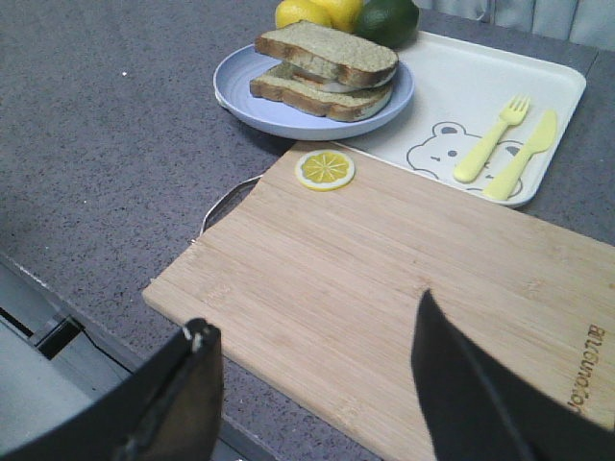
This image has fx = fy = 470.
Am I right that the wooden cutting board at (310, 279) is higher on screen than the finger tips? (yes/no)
Yes.
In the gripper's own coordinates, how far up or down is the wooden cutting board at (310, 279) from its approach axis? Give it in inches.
Down 4.2 in.
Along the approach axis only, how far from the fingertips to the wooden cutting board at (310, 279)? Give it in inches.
About 9.5 in.
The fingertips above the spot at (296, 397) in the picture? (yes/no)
Yes.
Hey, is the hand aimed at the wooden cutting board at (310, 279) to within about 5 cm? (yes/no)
No
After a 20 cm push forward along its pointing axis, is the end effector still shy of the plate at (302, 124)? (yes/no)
Yes
